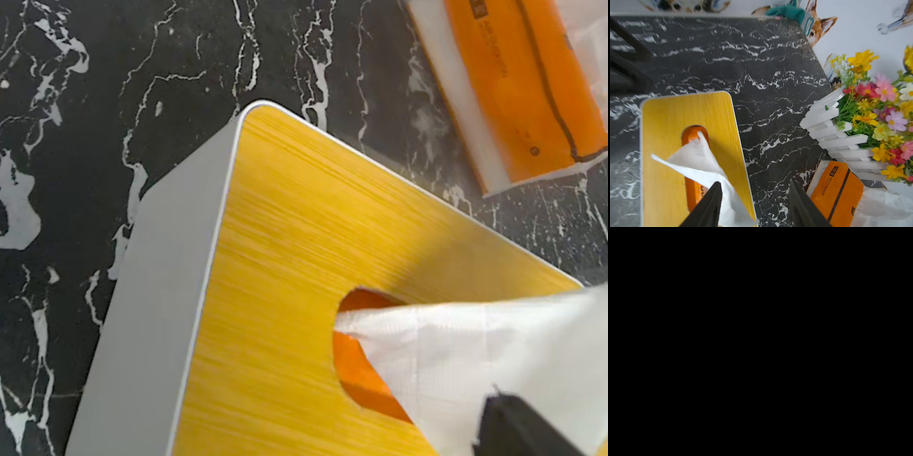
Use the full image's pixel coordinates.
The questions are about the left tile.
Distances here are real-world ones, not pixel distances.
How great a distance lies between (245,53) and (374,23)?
0.132m

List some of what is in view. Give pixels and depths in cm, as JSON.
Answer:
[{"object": "tissue box", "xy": [288, 320], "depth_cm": 16.9}]

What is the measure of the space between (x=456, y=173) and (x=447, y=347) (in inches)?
9.86

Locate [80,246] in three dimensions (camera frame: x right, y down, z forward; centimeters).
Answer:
(-9.7, 0.7, 22.3)

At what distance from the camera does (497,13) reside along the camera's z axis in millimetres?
375

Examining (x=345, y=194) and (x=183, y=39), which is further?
(x=183, y=39)

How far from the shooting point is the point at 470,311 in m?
0.183

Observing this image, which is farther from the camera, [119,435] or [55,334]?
[55,334]

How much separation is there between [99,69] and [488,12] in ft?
0.911

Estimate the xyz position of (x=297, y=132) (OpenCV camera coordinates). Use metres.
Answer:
(-0.003, -0.033, 0.188)

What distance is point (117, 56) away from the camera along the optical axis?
0.249 metres

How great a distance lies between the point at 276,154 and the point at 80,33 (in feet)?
0.436

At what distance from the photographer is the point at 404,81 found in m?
0.395

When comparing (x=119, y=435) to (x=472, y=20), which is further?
(x=472, y=20)

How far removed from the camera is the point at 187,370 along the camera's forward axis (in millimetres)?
145

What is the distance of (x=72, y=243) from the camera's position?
222 mm

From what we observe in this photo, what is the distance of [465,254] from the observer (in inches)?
9.12

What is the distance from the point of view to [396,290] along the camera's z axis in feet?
0.660
